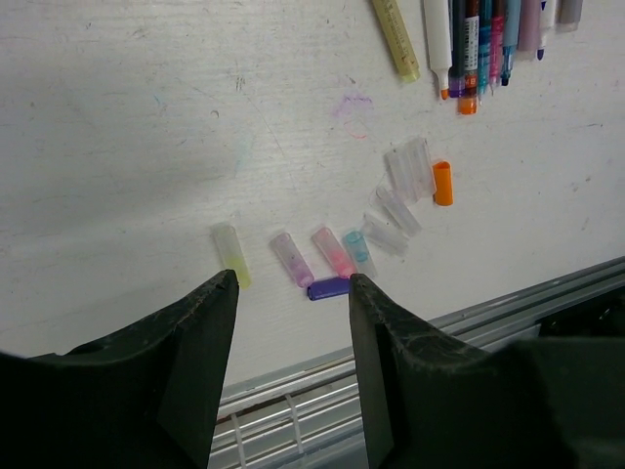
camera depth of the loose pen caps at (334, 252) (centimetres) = 26.0
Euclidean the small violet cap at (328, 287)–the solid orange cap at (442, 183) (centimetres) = 10.8
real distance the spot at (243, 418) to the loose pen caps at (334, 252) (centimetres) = 15.8
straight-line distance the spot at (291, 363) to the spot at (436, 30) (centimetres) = 24.4
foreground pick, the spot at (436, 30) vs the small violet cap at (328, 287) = spot at (436, 30)
